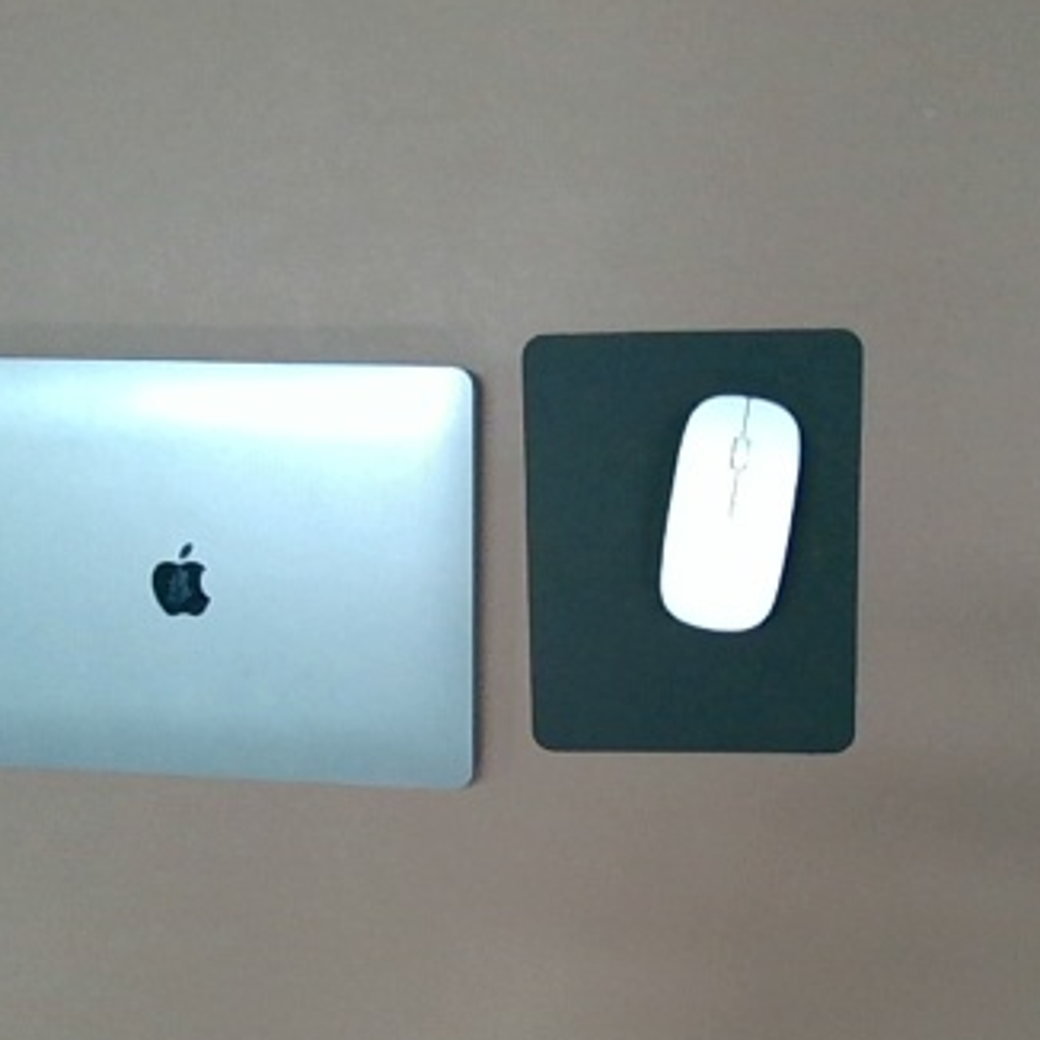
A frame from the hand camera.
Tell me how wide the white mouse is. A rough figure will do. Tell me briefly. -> 2 inches, roughly.
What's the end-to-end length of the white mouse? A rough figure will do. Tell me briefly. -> Estimated 4 inches.
